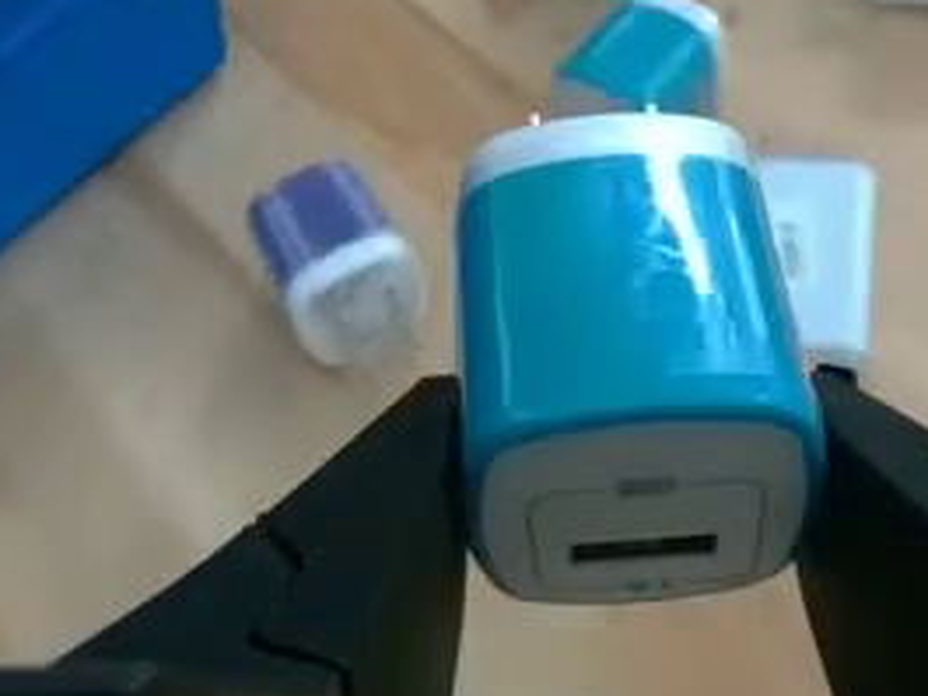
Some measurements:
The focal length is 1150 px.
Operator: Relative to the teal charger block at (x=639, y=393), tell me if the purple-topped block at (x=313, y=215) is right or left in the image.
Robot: Left.
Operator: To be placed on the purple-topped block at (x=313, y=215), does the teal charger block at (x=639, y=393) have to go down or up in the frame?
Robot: Up.
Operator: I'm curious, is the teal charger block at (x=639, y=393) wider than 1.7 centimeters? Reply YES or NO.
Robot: YES.
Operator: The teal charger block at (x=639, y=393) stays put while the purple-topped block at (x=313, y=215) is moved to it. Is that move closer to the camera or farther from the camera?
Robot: Closer.
